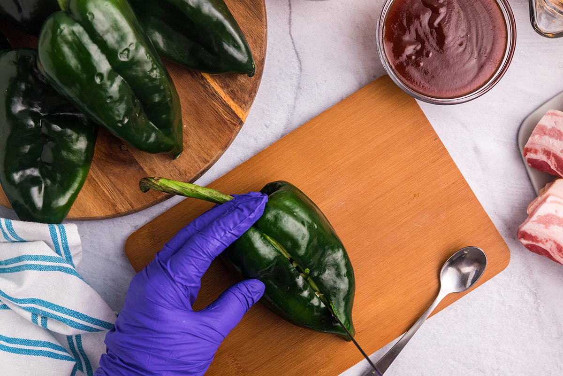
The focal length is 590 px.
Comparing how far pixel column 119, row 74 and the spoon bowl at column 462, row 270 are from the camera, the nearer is pixel column 119, row 74.
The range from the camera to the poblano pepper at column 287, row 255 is 46.1 centimeters.
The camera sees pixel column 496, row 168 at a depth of 52.4 centimeters.
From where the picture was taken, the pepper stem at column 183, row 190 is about 45.3 centimeters away.
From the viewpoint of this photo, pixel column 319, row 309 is 46.8 centimeters away.
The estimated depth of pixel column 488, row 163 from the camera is 52.4 centimeters.
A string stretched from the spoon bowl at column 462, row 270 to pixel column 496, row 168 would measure 9.6 centimeters.
